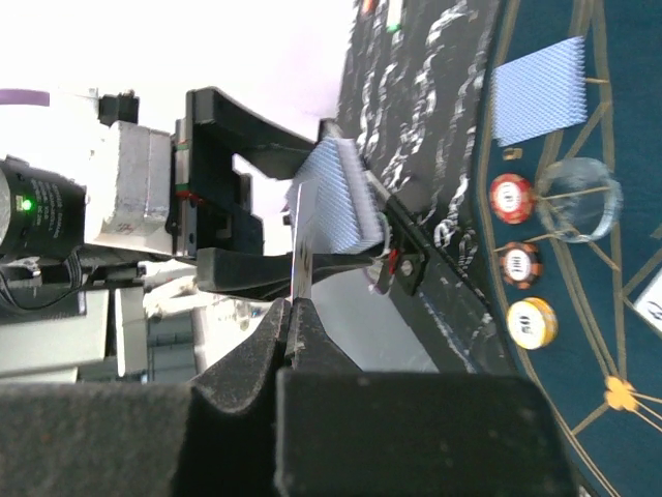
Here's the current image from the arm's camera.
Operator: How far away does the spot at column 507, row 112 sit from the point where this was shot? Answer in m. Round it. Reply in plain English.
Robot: The distance from the camera to the spot at column 507, row 112 is 0.40 m.
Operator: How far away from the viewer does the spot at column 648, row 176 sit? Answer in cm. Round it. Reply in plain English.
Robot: From the lens, the spot at column 648, row 176 is about 29 cm away.
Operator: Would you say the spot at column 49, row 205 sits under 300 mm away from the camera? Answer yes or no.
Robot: Yes
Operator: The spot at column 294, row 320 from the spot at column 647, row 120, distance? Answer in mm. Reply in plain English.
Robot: The real-world distance between the spot at column 294, row 320 and the spot at column 647, row 120 is approximately 291 mm.
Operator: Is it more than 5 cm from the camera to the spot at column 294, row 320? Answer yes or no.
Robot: Yes
